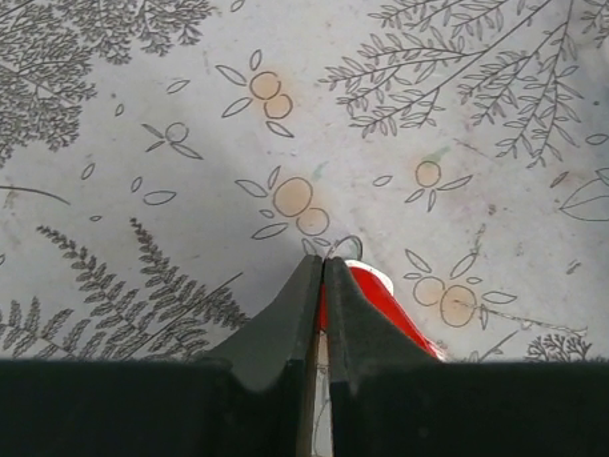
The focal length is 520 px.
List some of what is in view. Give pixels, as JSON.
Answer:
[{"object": "red key", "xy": [371, 284]}]

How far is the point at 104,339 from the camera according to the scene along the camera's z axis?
15.8cm

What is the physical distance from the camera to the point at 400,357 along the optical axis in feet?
0.26

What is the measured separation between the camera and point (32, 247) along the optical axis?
0.526ft

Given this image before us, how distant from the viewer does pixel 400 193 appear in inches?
6.29

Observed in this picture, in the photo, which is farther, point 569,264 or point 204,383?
point 569,264

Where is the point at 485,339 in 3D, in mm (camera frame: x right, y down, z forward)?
(55, 34, 157)

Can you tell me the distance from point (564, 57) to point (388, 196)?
0.07 metres

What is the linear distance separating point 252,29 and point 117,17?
0.04 m

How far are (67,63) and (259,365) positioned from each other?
0.431 feet

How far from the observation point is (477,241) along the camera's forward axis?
6.24 inches

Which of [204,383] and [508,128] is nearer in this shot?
[204,383]

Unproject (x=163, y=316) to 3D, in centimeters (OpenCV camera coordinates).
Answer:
(-4.2, 2.6, 15.8)

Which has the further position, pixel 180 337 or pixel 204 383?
pixel 180 337

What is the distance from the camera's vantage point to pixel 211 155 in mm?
161

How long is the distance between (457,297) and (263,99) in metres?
0.09

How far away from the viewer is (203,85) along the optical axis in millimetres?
163

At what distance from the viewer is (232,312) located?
15.8cm
